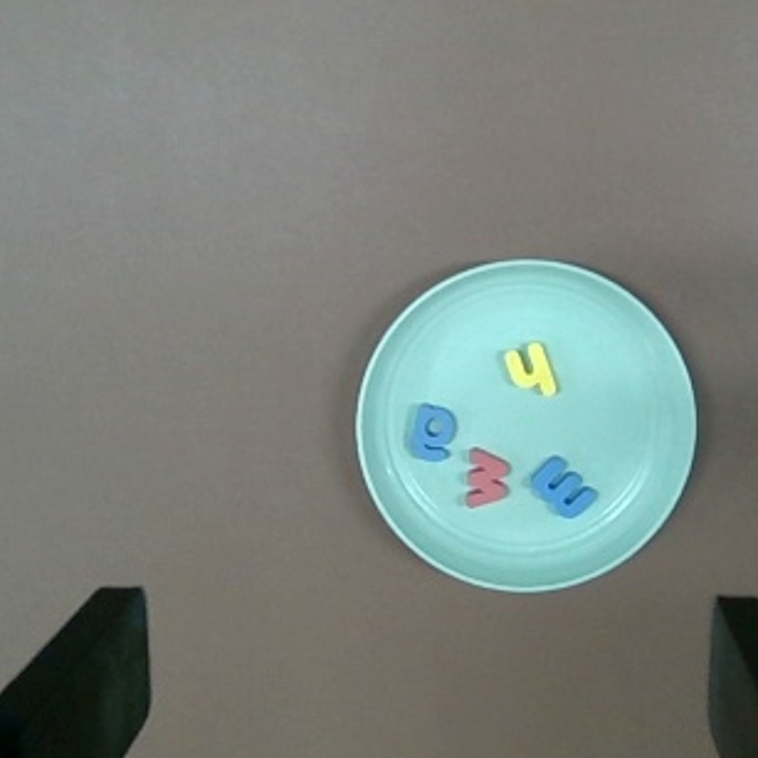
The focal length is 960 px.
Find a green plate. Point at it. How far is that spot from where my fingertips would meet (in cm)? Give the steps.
Where the fingertips would meet: pixel (431, 643), depth ≈ 16.4 cm
Green plate: pixel (596, 445), depth ≈ 58.7 cm
Ahead = object depth - fingertip depth = 58.7 - 16.4 = 42.3 cm
Right of the fingertips ≈ 7.4 cm
Down from the fingertips ≈ 3.8 cm
Total distance = √(ahead² + right² + down²) = √(42.3² + 7.4² + 3.8²) = 43.1 cm
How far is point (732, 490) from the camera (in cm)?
59.7
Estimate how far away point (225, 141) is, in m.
0.568
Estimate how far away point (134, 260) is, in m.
0.573
